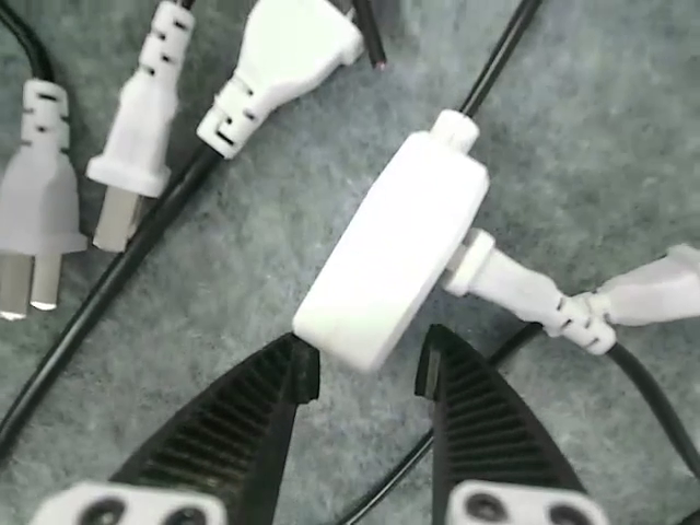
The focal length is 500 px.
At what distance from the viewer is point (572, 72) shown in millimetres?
127

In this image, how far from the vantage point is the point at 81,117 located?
0.129m

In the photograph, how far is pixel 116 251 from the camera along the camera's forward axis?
128mm

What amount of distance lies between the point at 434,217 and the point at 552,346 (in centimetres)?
5.9

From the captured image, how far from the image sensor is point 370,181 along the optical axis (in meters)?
0.132

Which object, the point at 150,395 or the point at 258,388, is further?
the point at 150,395

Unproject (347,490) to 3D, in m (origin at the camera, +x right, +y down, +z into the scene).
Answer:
(0.001, 0.072, 0.153)

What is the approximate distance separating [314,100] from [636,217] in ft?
0.292

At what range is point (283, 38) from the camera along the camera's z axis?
112 mm

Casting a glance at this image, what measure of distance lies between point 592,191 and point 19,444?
176 mm

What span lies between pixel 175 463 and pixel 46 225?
0.075 metres

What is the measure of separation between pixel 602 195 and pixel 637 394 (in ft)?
0.193

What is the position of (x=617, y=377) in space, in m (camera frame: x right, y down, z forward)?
(0.077, 0.034, 0.141)

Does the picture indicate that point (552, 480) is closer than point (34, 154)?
Yes

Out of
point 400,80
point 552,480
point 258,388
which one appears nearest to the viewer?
point 552,480

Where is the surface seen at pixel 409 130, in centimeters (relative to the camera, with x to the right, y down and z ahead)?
(1.7, -3.3, 13.0)

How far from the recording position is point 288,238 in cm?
13.5

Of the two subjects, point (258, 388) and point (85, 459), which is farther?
point (85, 459)

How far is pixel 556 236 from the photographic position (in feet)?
0.435

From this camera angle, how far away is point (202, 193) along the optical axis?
0.435 ft

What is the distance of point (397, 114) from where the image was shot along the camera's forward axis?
129 millimetres

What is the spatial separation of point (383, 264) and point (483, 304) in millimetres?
41

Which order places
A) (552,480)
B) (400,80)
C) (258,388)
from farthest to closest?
(400,80)
(258,388)
(552,480)
